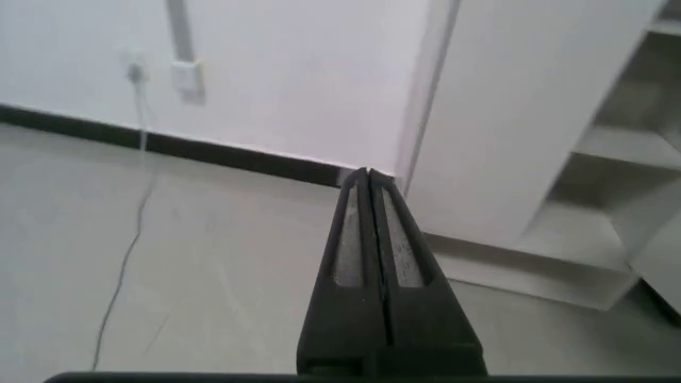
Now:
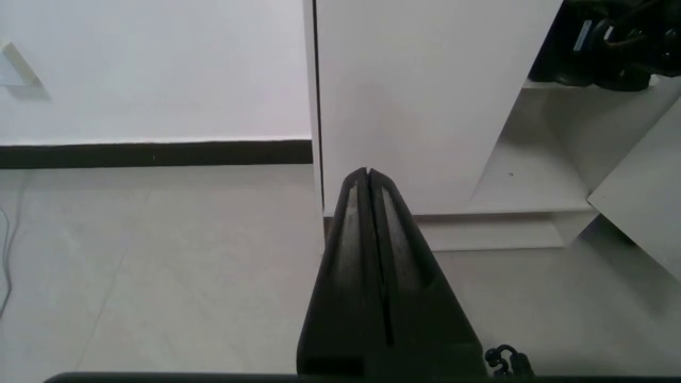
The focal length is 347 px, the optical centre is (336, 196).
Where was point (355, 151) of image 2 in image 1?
[441, 175]
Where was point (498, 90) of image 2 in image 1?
[559, 147]
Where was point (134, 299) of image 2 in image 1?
[231, 264]
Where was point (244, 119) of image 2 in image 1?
[342, 147]
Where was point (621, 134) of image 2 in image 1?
[661, 209]
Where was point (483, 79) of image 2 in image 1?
[549, 136]
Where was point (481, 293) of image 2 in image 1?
[520, 328]
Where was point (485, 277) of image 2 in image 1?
[526, 316]
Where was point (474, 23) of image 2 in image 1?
[548, 95]
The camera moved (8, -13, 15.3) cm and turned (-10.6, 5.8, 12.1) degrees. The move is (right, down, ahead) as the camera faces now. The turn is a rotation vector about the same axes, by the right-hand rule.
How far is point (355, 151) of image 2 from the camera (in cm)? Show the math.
Match in image 1: (441, 175)
Lens distortion: small
Without the rotation = (441, 175) rotated by (10.6, -5.8, -12.1) degrees = (393, 92)
Shift in y = 92 − 151 = -59 px
Pixels from centre = 92 − 196 = -104 px
Depth = (focal length × move down − pixels from centre × move ahead) ÷ shift = (347 × (-13) − (-104) × 15.3) ÷ (-59) = (-4511 − (-1591.2)) ÷ (-59) = -2919.8 ÷ (-59) = 49.5 cm
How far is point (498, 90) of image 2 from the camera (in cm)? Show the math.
Match in image 1: (559, 147)
Lens distortion: small
Without the rotation = (559, 147) rotated by (10.6, -5.8, -12.1) degrees = (501, 41)
Shift in y = 41 − 90 = -49 px
Pixels from centre = 41 − 196 = -155 px
Depth = (focal length × move down − pixels from centre × move ahead) ÷ shift = (347 × (-13) − (-155) × 15.3) ÷ (-49) = (-4511 − (-2371.5)) ÷ (-49) = -2139.5 ÷ (-49) = 43.7 cm
